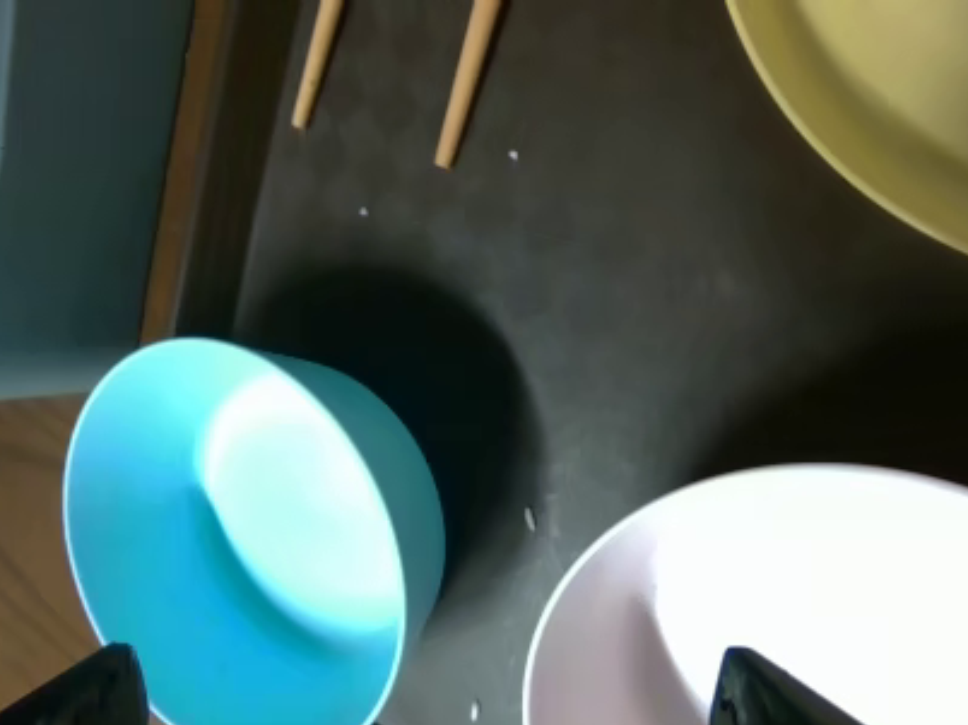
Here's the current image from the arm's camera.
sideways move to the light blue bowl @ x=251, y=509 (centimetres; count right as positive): -5.7
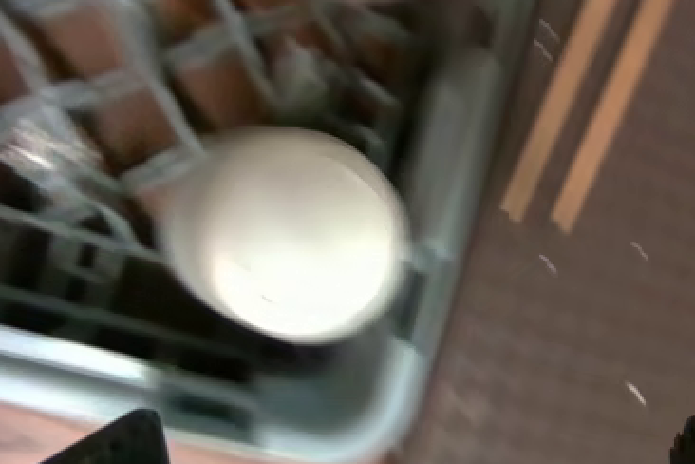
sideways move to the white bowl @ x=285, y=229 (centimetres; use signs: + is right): -3.6
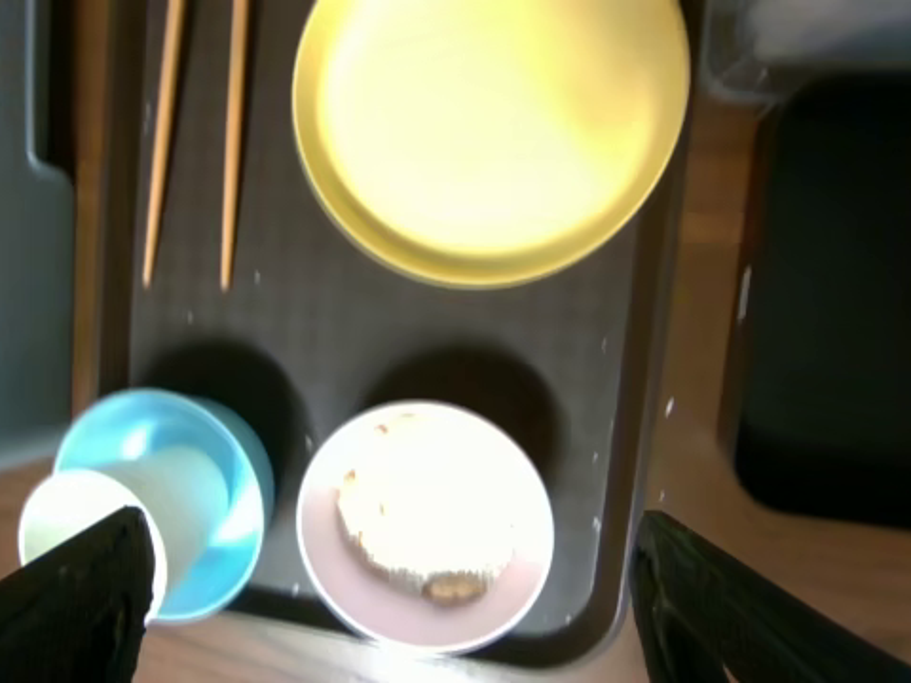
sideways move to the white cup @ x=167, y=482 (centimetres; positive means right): -10.4
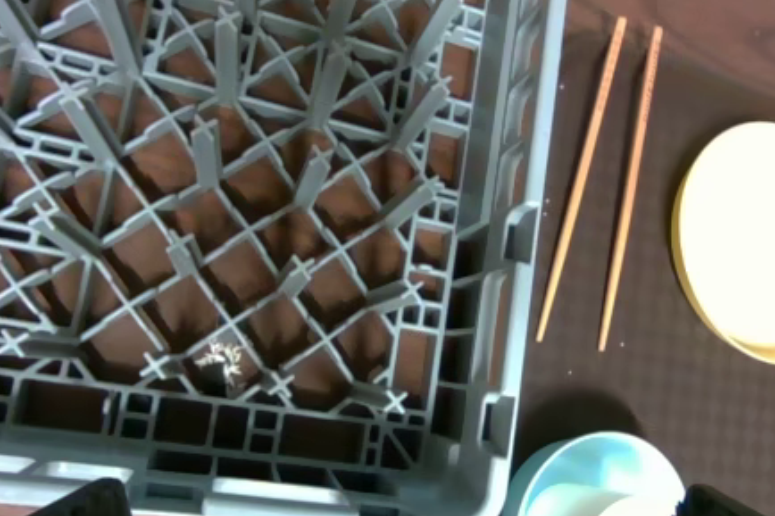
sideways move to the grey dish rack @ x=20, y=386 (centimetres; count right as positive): -19.5
